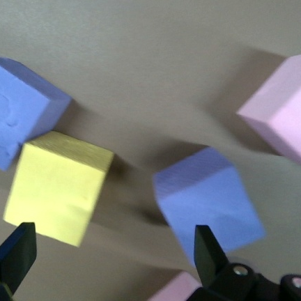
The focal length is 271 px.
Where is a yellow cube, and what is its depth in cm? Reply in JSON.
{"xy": [57, 186], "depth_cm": 19.1}
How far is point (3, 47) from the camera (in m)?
0.23
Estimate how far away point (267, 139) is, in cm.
22.3
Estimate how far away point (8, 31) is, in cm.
23.0
